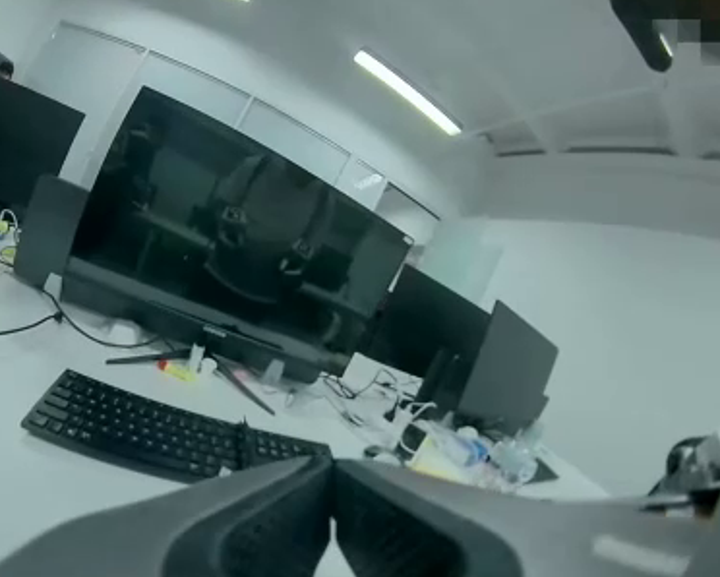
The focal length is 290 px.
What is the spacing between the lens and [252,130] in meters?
2.695

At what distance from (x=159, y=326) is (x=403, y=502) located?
26.21 inches

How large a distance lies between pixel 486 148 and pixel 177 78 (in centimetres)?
396.1

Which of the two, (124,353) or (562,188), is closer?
(124,353)

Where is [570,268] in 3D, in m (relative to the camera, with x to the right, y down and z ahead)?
(1.951, -0.216, 2.450)

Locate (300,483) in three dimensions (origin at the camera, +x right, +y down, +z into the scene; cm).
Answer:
(-1.9, 6.5, 8.3)

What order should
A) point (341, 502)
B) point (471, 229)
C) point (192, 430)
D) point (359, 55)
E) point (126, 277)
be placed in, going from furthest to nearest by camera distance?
point (471, 229) → point (359, 55) → point (126, 277) → point (192, 430) → point (341, 502)

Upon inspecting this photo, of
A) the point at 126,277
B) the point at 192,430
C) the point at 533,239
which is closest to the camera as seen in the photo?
the point at 192,430

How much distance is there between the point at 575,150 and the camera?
113.08 inches

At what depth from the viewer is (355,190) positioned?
3286 millimetres

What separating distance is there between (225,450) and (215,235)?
14.32 inches

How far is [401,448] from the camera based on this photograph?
60.8 cm

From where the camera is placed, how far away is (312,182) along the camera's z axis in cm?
54.4

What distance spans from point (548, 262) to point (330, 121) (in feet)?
8.812

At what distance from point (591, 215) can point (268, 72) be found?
138.21 inches

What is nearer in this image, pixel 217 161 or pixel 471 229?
pixel 217 161

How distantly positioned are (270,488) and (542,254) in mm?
3288

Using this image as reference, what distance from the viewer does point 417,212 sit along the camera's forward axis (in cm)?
372.2

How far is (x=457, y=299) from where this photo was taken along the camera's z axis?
1.167 m

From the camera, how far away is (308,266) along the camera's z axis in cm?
57.6

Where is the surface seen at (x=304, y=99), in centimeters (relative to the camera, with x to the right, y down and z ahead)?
(-55.1, -204.1, 283.7)

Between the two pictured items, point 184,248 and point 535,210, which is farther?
point 535,210

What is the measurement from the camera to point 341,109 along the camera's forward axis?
3.025 m
